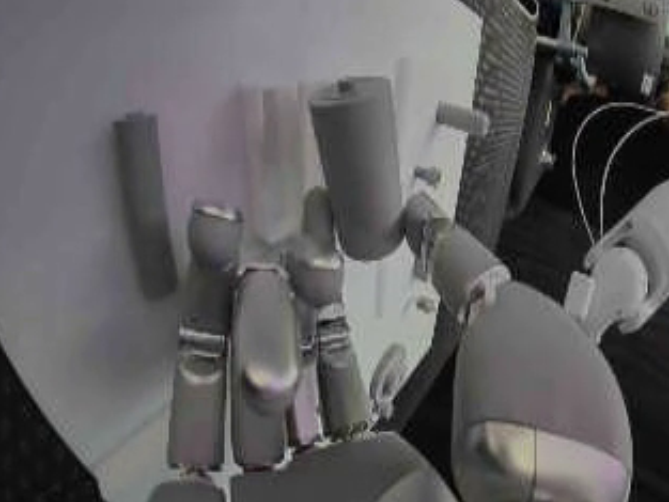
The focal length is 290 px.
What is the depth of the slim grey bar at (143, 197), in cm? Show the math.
Actual size: about 5.8 cm
Endpoints: (132, 113), (157, 300)
Size in pixels = sqrt((157 - 132)^2 + (300 - 113)^2) = 189 px
Distance from the camera = focal length * actual size / size in pixels = 290 * 5.8 / 189 = 8.9 cm
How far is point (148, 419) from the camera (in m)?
0.101
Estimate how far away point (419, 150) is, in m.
0.231
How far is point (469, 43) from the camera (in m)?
0.255
